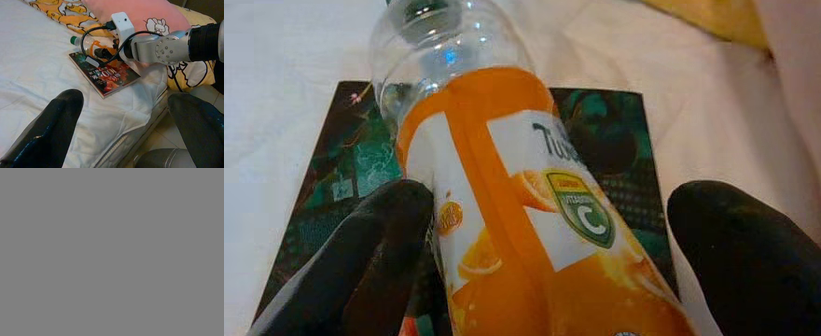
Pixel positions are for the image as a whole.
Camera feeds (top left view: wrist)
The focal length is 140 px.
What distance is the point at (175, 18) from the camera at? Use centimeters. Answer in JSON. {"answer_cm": 47.6}
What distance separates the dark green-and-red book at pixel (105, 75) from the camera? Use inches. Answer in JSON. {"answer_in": 16.7}
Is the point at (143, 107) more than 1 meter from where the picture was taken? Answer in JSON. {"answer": false}
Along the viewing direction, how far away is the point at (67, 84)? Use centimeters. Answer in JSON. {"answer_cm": 39.1}
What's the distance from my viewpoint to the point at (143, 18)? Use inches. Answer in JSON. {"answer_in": 18.0}
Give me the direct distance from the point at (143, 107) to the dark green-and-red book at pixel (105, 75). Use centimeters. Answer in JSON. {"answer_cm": 14.7}
